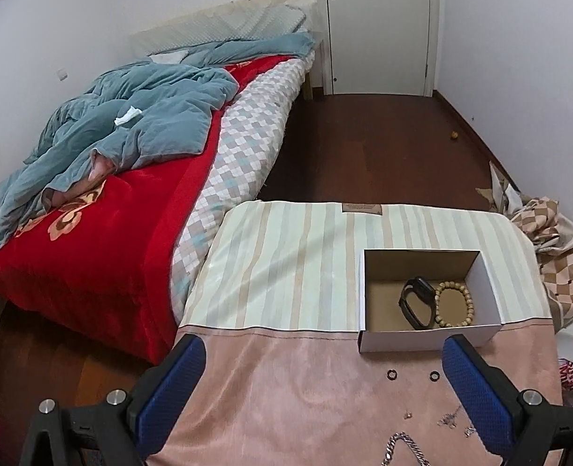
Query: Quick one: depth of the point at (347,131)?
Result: 171.0 cm
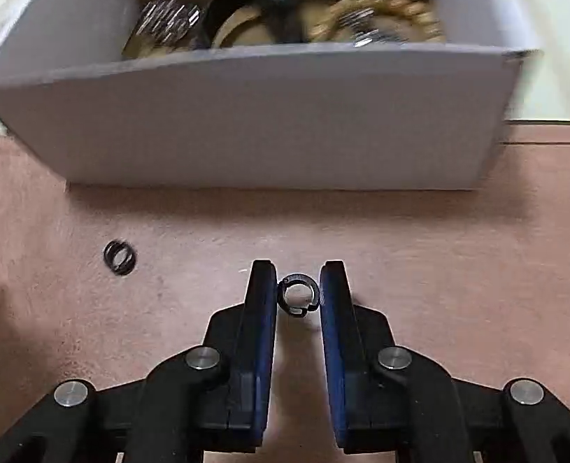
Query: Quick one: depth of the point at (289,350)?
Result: 13.9 cm
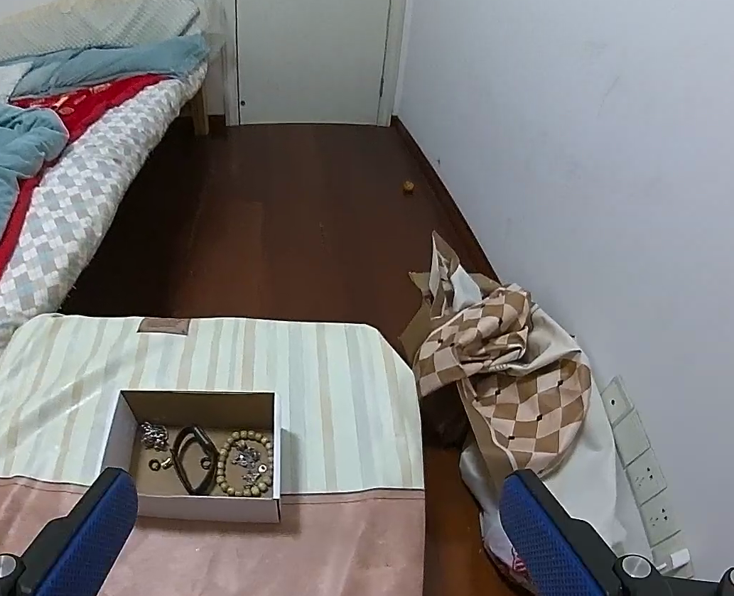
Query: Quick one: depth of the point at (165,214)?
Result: 156.4 cm
